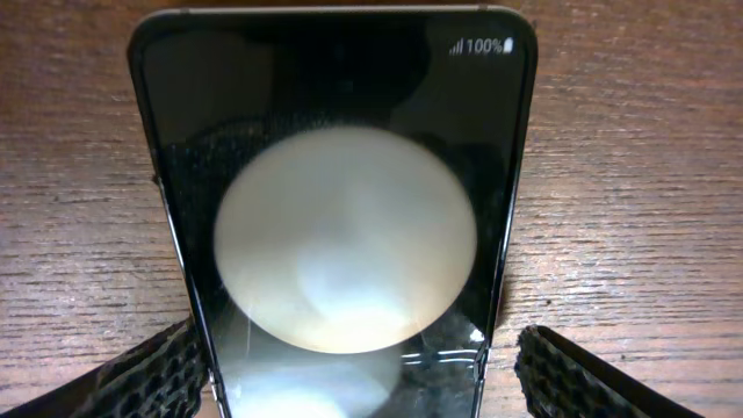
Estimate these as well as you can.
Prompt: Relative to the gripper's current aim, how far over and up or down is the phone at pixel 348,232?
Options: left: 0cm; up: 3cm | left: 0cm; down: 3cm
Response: left: 0cm; up: 3cm

